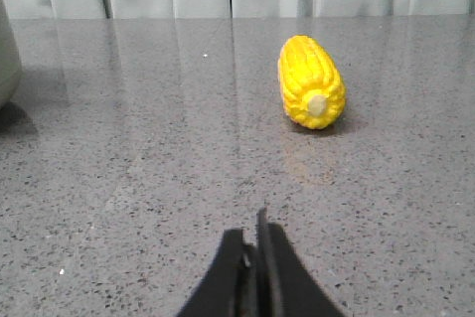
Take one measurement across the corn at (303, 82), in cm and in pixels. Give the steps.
Physical span ≈ 4.7 cm
Edges: (280, 86), (341, 77)
Apparent span = sqrt((341 - 280)^2 + (86 - 77)^2) = 62 px
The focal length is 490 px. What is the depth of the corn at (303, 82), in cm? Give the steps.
Depth = focal length * physical span / apparent span = 490 * 4.7 / 62 = 37.1 cm
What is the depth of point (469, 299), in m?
0.219
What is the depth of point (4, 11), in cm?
39.3
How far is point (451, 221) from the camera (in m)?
0.271
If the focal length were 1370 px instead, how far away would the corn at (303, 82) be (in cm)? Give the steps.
Depth = focal length * physical span / apparent span = 1370 * 4.7 / 62 = 103.9 cm
